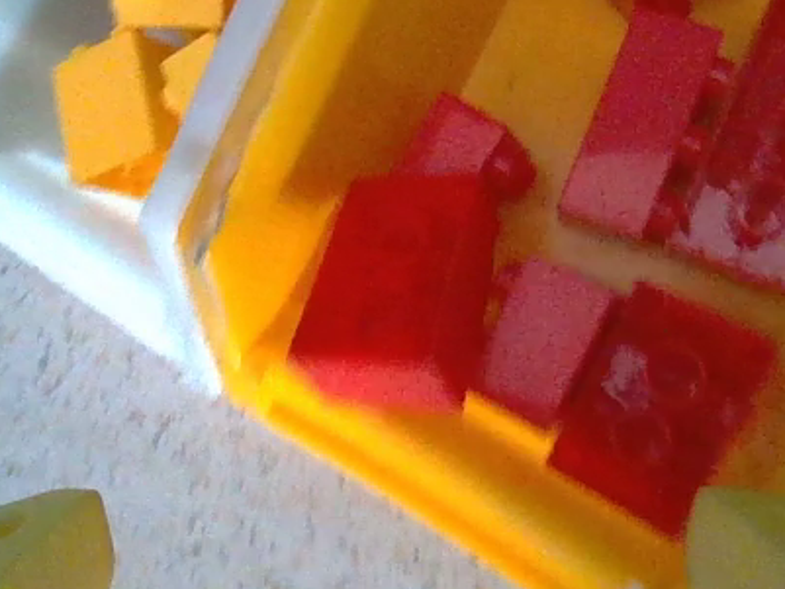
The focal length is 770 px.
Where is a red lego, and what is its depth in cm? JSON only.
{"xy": [658, 411], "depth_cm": 16.4}
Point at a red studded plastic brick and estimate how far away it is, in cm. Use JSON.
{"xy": [388, 337], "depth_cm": 15.4}
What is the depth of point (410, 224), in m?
0.165
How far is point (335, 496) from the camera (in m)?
0.218
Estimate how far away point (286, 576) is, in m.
0.221
